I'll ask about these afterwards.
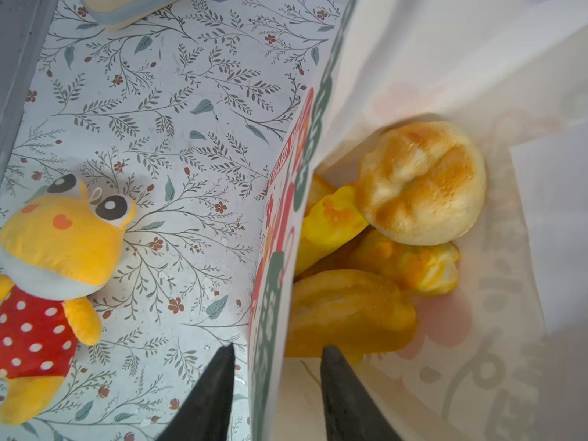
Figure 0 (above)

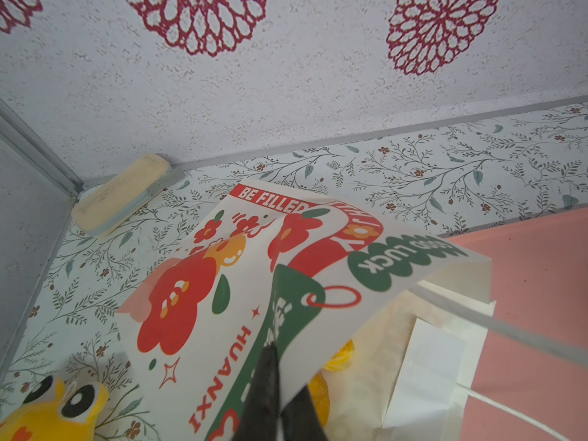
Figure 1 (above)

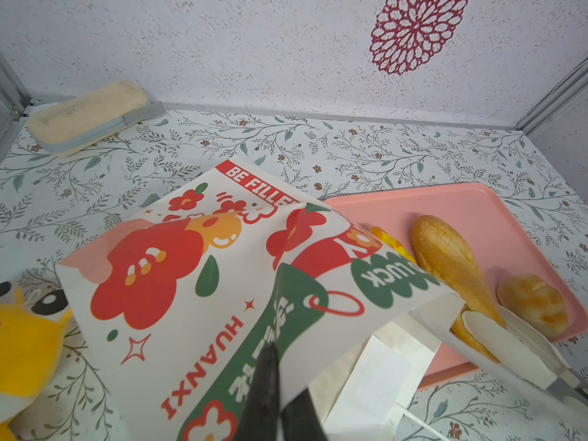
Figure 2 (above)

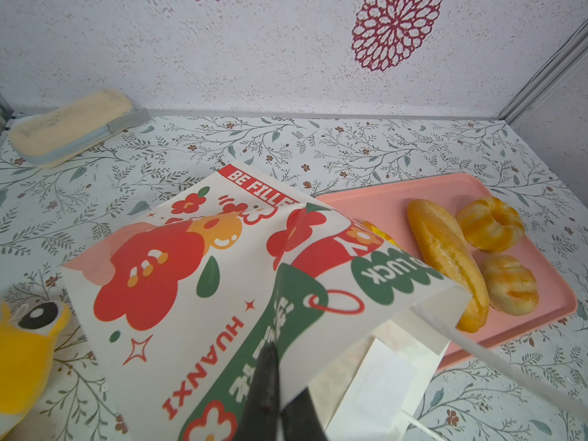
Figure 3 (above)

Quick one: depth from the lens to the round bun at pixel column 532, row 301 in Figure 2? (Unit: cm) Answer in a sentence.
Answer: From where the picture was taken, the round bun at pixel column 532, row 301 in Figure 2 is about 36.6 cm away.
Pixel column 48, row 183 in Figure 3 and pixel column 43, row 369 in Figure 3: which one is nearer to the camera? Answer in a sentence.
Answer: Of the two, pixel column 48, row 183 in Figure 3 and pixel column 43, row 369 in Figure 3, the one nearest the camera is pixel column 43, row 369 in Figure 3.
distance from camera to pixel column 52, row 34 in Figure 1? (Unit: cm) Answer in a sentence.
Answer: Pixel column 52, row 34 in Figure 1 has a depth from the camera of 32.6 cm.
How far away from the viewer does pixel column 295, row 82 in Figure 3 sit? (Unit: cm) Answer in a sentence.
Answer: Relative to the camera, pixel column 295, row 82 in Figure 3 sits at a depth of 53.2 cm.
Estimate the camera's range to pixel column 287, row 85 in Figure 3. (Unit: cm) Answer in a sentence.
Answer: The camera is separated from pixel column 287, row 85 in Figure 3 by 53.4 cm.
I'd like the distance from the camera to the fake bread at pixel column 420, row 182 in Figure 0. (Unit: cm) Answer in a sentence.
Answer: From the look of it, the fake bread at pixel column 420, row 182 in Figure 0 is 14.8 cm from the camera.
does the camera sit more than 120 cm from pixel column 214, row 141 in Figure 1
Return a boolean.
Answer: False
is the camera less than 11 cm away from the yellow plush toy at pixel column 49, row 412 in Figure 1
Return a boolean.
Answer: False
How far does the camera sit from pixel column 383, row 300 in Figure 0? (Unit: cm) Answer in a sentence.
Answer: Pixel column 383, row 300 in Figure 0 is at a depth of 16.3 cm.
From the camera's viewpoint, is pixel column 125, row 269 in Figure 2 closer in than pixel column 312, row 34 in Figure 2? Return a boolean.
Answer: True
